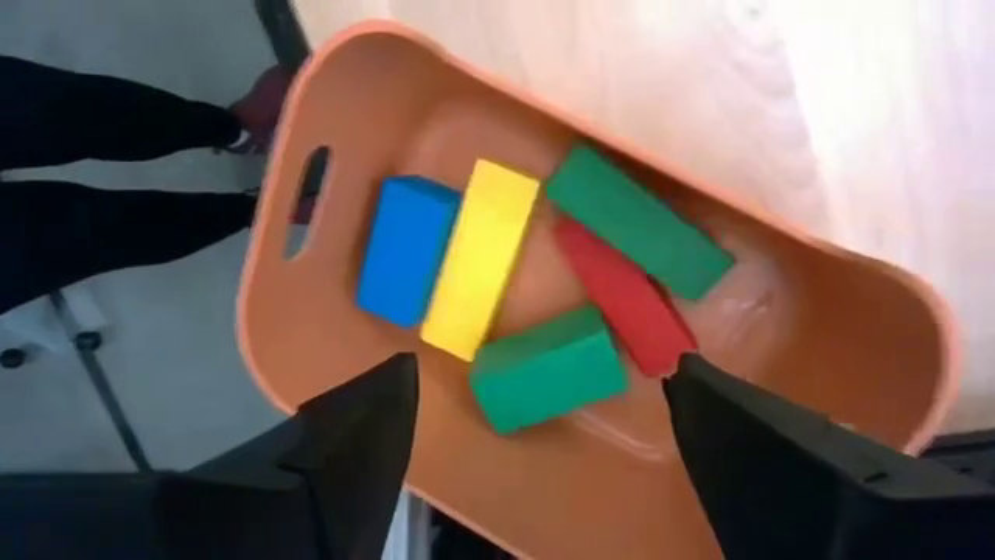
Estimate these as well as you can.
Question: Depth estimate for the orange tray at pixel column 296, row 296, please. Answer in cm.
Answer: 21 cm

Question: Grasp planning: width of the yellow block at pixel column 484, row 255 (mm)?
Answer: 32 mm

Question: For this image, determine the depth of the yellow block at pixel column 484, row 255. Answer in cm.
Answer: 22 cm

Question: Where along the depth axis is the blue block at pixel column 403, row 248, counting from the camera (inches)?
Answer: 8 in

